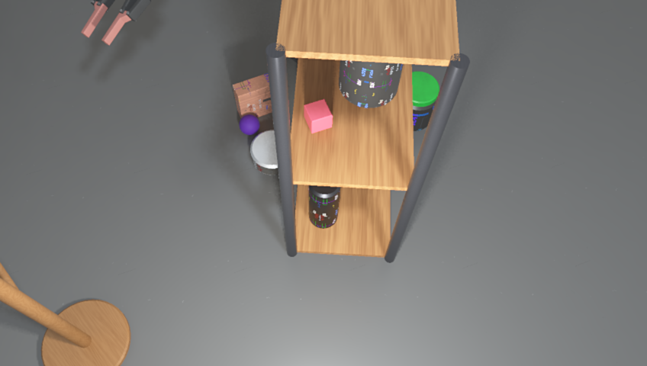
distance camera to the block located at (x=318, y=116): 78.3 cm
depth to the ball located at (x=249, y=124): 109.2 cm
the surface at (x=456, y=296) camera range: 98.0 cm
the can located at (x=323, y=205) range from camera: 93.4 cm
depth reading for the box located at (x=253, y=96): 108.0 cm
dist the box located at (x=253, y=96) to the can located at (x=323, y=205): 28.3 cm
direct distance the ball located at (x=249, y=124)–the block located at (x=318, y=116): 33.9 cm
the surface at (x=345, y=203) z-depth: 105.0 cm
